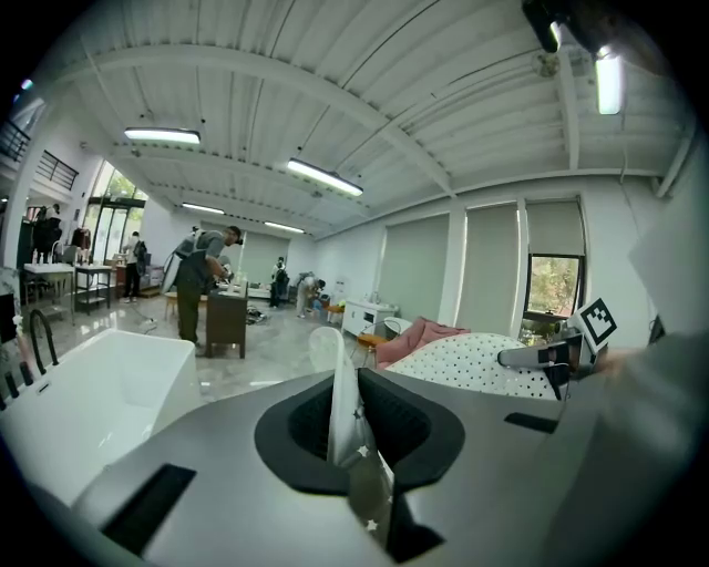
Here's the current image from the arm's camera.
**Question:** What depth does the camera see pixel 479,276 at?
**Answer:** 216.7 cm.

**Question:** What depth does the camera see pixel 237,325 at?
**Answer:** 178.7 cm.

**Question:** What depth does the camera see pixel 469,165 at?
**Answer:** 179.2 cm.

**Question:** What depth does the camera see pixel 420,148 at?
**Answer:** 172.3 cm.

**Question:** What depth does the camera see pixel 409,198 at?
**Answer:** 286.5 cm.

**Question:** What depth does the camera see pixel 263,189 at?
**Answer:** 329.6 cm.

